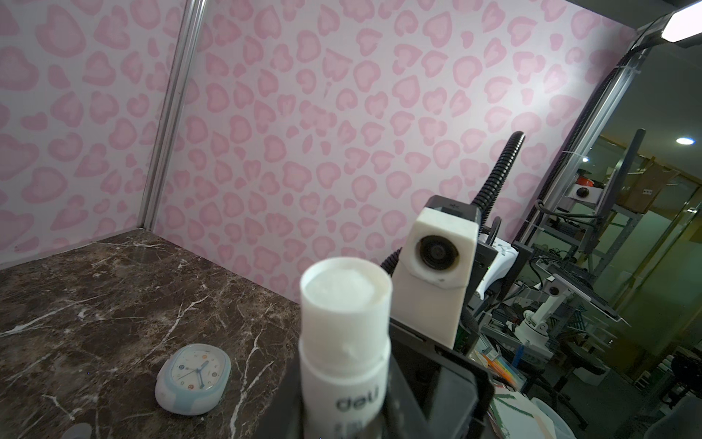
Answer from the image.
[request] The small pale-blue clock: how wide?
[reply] approximately 0.099 m
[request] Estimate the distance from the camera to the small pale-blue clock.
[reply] approximately 0.386 m
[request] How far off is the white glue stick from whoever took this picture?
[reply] approximately 0.056 m
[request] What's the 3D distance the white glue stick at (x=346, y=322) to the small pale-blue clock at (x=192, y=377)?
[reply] approximately 0.457 m
